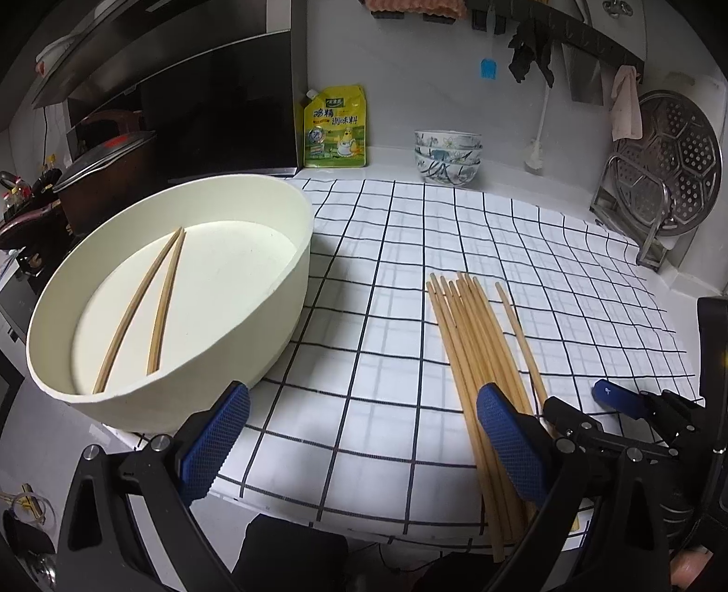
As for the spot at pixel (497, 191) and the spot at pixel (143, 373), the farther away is the spot at pixel (497, 191).
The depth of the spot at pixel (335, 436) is 6.3in.
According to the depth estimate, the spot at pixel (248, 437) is 6.0in from the camera.
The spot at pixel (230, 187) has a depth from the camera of 11.4in.
